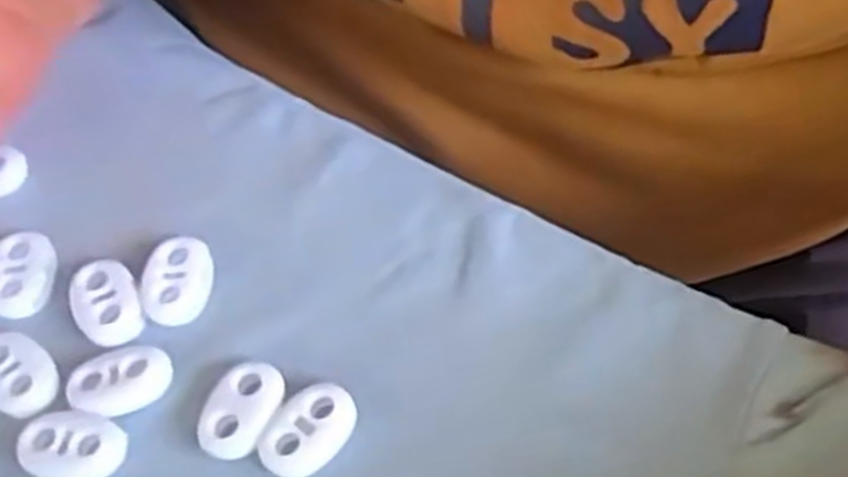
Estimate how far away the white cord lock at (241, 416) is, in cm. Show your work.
Edges: (268, 363), (210, 454)
Real span ≈ 2.3 cm
Apparent span = √((268 − 210)² + (454 − 363)²) = 108 px
Focal length ≈ 960 px
Depth = focal length × real span ÷ apparent span = 960 × 2.3 ÷ 108 = 20.4 cm
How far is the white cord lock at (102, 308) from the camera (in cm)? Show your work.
Edges: (106, 259), (106, 347)
Real span ≈ 2.0 cm
Apparent span = 347 − 259 = 88 px
Depth = focal length × real span ÷ apparent span = 960 × 2.0 ÷ 88 = 21.8 cm
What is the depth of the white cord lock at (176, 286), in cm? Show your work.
Edges: (176, 237), (176, 326)
Real span ≈ 2.1 cm
Apparent span = 326 − 237 = 89 px
Depth = focal length × real span ÷ apparent span = 960 × 2.1 ÷ 89 = 22.7 cm
